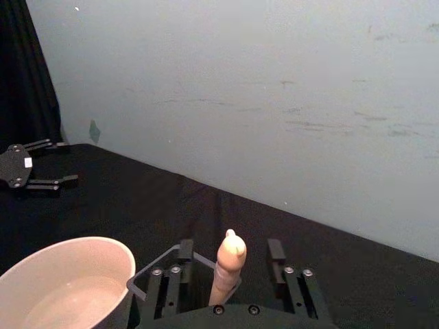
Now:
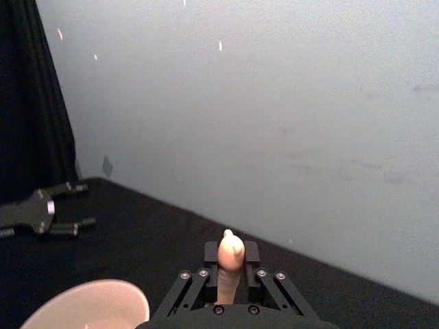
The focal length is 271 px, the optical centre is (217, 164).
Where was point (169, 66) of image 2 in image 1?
[157, 13]
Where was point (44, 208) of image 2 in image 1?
[21, 164]
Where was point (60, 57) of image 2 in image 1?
[37, 9]
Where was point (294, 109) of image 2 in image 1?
[294, 57]
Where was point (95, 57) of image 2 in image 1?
[77, 8]
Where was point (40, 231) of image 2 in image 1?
[16, 186]
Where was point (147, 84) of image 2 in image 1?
[133, 36]
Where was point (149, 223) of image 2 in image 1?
[138, 186]
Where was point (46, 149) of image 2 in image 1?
[28, 112]
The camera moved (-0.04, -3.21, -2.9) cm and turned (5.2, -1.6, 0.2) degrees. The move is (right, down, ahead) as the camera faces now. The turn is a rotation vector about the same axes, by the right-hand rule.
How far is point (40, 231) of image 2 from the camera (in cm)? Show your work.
In image 1: (16, 186)
Lens distortion: small
Corrected for the turn = (16, 186) rotated by (-5.2, 1.6, -0.2) degrees = (25, 211)
Parallax in y = 211 - 231 = -20 px
Pixels from centre = 211 - 164 = 47 px
Depth = (focal length × move down - pixels from centre × move ahead) / parallax = (271 × (-3.21) - 47 × (-2.9)) / (-20) = (-869.91 - (-136.3)) / (-20) = -733.61 / (-20) = 36.7 cm
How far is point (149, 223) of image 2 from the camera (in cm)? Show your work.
In image 1: (138, 186)
Lens distortion: small
Corrected for the turn = (138, 186) rotated by (-5.2, 1.6, -0.2) degrees = (145, 211)
Parallax in y = 211 - 223 = -12 px
Pixels from centre = 211 - 164 = 47 px
Depth = (focal length × move down - pixels from centre × move ahead) / parallax = (271 × (-3.21) - 47 × (-2.9)) / (-12) = (-869.91 - (-136.3)) / (-12) = -733.61 / (-12) = 61.1 cm
